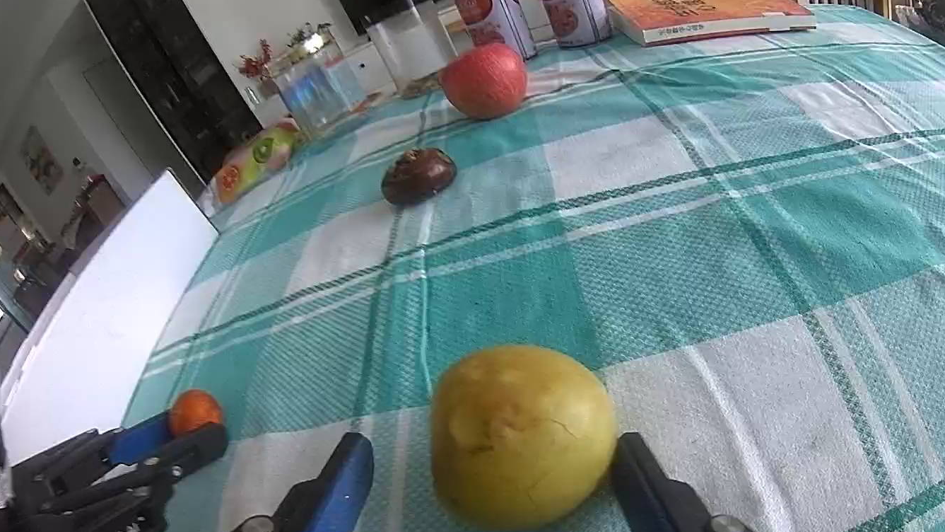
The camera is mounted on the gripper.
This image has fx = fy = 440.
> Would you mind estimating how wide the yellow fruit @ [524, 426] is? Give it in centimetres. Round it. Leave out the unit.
4
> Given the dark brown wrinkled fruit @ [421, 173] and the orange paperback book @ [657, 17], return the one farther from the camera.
orange paperback book
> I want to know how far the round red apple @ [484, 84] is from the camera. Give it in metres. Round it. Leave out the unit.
0.29
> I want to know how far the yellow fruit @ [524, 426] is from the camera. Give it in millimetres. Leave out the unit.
92
